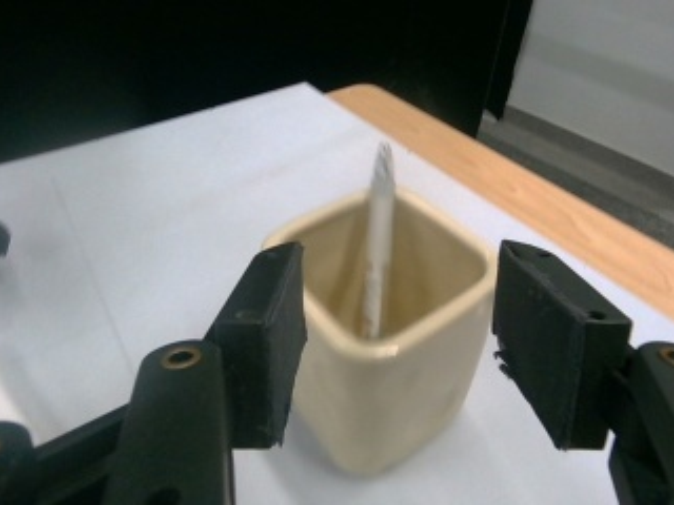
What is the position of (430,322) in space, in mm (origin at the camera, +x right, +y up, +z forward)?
(33, -25, 158)

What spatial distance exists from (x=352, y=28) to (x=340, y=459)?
1.094 metres

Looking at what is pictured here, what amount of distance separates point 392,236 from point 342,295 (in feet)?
0.140

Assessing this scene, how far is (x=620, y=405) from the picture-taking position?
0.068m

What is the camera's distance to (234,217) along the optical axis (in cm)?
37.9

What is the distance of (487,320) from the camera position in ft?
0.602

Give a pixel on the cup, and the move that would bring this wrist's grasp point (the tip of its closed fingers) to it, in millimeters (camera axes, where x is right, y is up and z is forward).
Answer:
(388, 390), offset (4, -43, 52)

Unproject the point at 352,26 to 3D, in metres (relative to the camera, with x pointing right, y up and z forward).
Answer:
(0.039, 0.547, 1.101)

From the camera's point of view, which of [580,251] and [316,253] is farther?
[580,251]

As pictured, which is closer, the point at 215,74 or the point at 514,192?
the point at 514,192

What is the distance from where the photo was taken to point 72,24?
2.310ft

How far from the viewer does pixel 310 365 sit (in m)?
0.187

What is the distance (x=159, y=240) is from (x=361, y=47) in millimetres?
970

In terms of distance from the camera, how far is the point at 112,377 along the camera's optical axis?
0.271 metres

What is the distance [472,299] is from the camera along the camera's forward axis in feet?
0.544

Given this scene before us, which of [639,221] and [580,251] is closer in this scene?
[580,251]

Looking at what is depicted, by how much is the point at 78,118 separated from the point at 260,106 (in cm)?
42.9

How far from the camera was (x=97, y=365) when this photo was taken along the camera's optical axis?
10.94 inches
